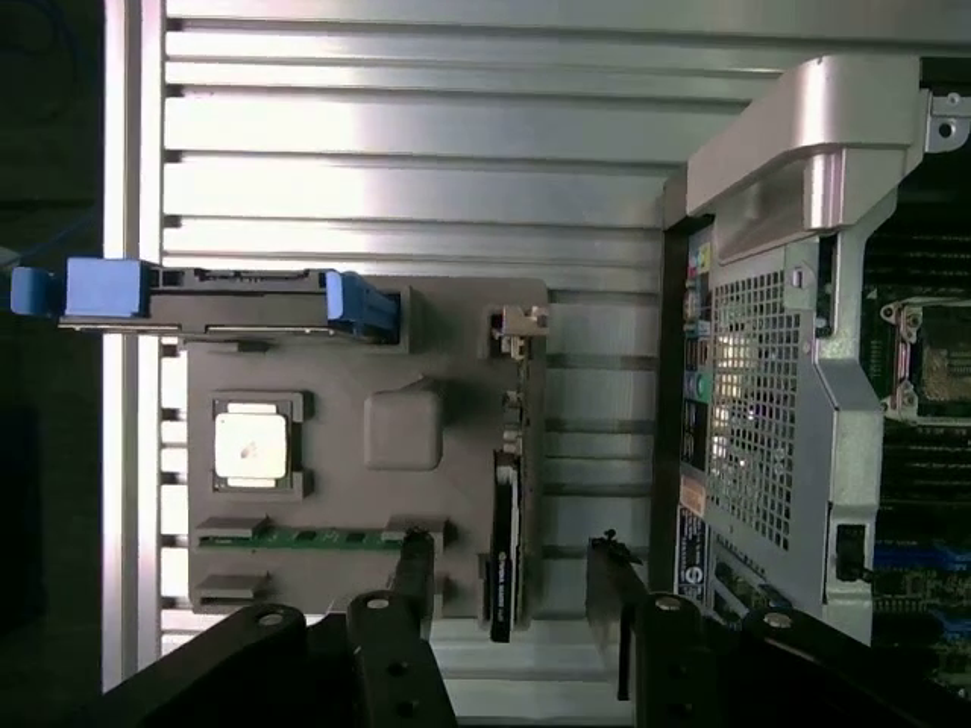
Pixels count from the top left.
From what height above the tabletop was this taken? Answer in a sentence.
It's 369 mm up.
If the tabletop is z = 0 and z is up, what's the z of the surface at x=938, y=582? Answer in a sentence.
Its height is 17 mm.
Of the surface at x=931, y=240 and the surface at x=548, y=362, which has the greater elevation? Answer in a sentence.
The surface at x=931, y=240 is higher.
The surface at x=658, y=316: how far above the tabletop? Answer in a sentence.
Its height is 0 mm.
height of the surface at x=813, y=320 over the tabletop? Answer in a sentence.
It's 152 mm up.
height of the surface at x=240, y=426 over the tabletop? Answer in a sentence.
Its height is 23 mm.
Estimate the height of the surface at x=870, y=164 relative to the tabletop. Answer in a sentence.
It's 165 mm up.
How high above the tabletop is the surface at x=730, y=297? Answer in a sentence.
It's 76 mm up.
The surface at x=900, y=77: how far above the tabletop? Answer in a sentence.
Its height is 169 mm.
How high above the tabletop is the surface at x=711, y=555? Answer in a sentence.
It's 17 mm up.
